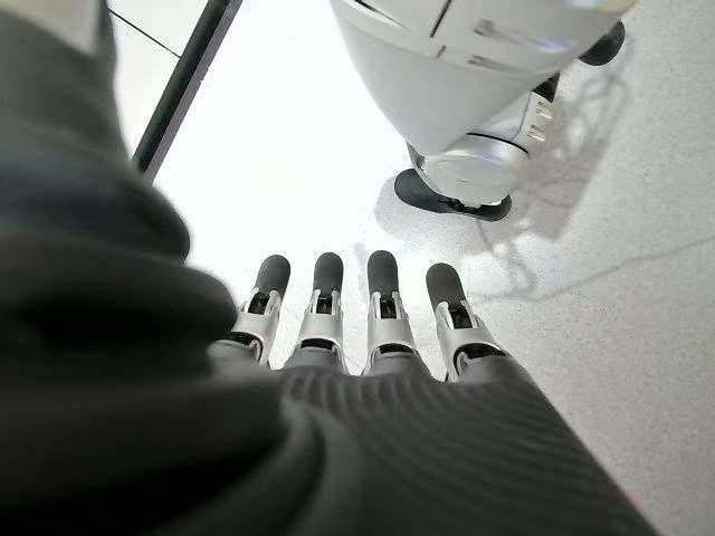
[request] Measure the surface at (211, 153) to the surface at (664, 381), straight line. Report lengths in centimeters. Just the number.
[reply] 74.2
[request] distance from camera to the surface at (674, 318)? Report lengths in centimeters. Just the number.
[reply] 43.6
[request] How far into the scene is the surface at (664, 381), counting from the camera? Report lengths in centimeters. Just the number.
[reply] 43.7
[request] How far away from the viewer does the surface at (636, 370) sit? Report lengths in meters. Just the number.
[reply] 0.440
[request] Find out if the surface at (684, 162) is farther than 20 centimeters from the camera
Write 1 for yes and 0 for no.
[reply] 1
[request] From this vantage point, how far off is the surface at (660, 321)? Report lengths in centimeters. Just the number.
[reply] 43.7
